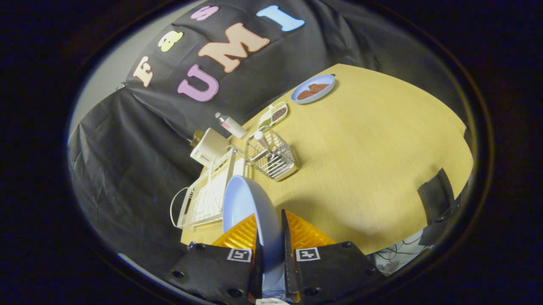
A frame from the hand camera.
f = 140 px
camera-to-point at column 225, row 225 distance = 8.9in.
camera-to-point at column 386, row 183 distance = 6.6in.
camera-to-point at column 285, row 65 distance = 26.4in.
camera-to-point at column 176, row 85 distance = 27.9in.
